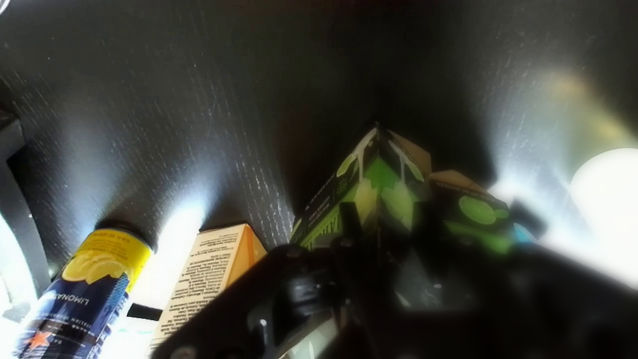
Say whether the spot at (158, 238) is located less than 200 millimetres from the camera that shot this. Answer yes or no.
no
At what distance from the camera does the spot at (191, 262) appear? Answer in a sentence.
The spot at (191, 262) sits 278 millimetres from the camera.
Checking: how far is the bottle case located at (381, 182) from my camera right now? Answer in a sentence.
In this image, the depth of the bottle case located at (381, 182) is roughly 176 millimetres.
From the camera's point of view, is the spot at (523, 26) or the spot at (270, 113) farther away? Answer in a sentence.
Between the spot at (270, 113) and the spot at (523, 26), the object deeper in the scene is the spot at (270, 113).
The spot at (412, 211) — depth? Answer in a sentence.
In camera coordinates, the spot at (412, 211) has a depth of 175 millimetres.
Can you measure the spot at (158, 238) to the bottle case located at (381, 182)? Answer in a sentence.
The straight-line distance between the spot at (158, 238) and the bottle case located at (381, 182) is 229 millimetres.
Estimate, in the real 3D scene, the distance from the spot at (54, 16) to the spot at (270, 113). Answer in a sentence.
distance from the spot at (54, 16) to the spot at (270, 113) is roughly 127 millimetres
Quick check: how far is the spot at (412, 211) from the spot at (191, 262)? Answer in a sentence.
The straight-line distance between the spot at (412, 211) and the spot at (191, 262) is 182 millimetres.
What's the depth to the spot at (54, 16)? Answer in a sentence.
The camera is separated from the spot at (54, 16) by 201 millimetres.
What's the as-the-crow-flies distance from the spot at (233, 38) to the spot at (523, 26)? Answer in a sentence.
Measured point to point, the spot at (233, 38) and the spot at (523, 26) are 151 millimetres apart.
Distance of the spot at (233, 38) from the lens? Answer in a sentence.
The spot at (233, 38) sits 200 millimetres from the camera.
